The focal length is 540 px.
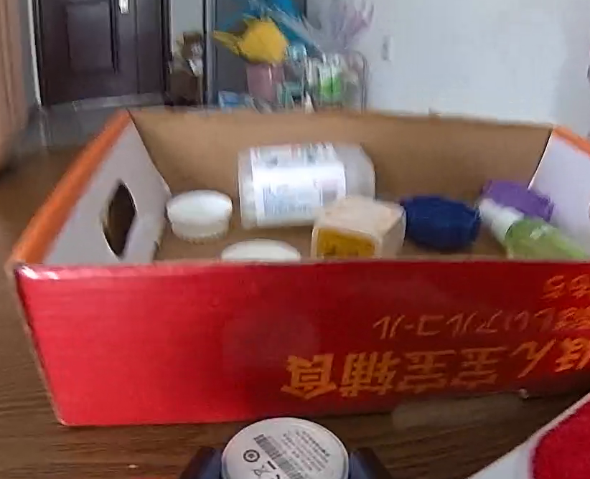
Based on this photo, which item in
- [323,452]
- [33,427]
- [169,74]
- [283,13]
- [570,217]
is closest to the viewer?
[323,452]

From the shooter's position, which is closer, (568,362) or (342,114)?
(568,362)

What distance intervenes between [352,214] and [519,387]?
12.6 centimetres

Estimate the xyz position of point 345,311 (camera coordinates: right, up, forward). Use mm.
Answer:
(16, -22, 165)

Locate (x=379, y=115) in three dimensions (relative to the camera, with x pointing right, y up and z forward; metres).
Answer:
(0.058, 0.087, 0.362)

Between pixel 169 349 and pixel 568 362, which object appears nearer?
pixel 169 349

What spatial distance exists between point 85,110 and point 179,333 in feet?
14.651

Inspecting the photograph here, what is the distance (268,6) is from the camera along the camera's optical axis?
7.637ft

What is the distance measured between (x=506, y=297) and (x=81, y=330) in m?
0.139

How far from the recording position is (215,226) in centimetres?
31.8

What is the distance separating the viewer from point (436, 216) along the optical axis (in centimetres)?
31.6

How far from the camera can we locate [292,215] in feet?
1.049

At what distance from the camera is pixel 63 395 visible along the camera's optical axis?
0.168 metres

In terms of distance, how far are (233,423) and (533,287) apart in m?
0.117

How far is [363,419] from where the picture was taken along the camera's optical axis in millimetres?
190

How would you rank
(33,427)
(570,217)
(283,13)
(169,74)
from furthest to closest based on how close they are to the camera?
(169,74) > (283,13) > (570,217) > (33,427)

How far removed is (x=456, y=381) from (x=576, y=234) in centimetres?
21.1

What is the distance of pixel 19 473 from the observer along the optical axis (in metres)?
0.157

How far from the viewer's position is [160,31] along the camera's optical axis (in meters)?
4.191

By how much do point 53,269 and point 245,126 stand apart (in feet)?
0.743

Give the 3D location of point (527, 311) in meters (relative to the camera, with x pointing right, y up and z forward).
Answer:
(0.082, -0.023, 0.176)

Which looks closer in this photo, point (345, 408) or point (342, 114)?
point (345, 408)

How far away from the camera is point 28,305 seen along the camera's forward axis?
5.92 inches
